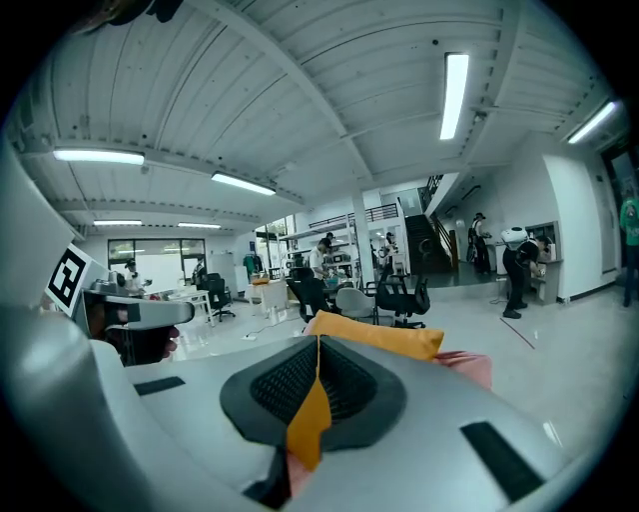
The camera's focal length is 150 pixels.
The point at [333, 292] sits 234 cm from the camera.
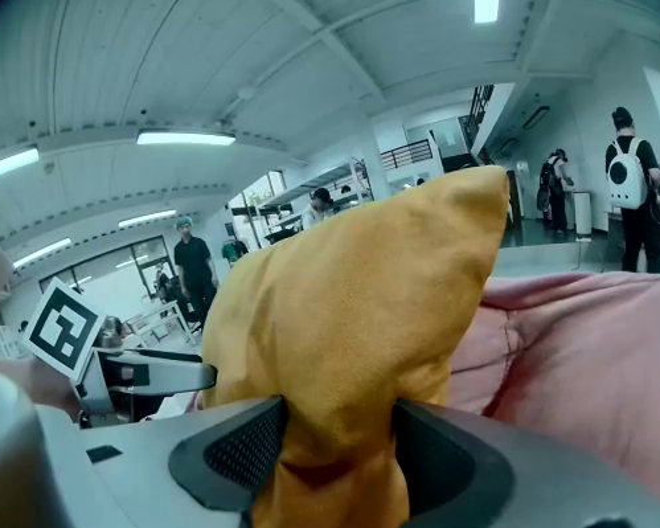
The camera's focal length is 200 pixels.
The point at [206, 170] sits 336 cm from the camera.
